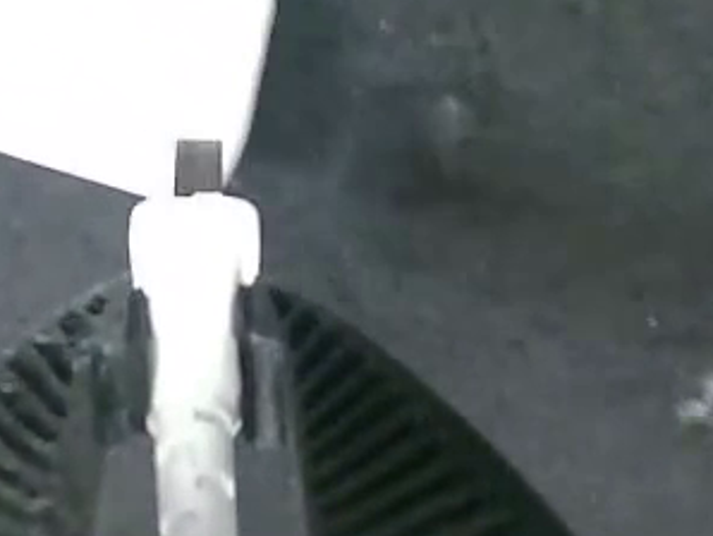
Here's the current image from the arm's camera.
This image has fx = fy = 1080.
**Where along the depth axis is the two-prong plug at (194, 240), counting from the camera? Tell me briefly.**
The two-prong plug at (194, 240) appears at a camera distance of 125 millimetres.

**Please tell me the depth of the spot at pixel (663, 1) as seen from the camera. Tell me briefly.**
The camera sees the spot at pixel (663, 1) at a depth of 146 millimetres.

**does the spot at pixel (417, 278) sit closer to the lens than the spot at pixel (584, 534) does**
yes

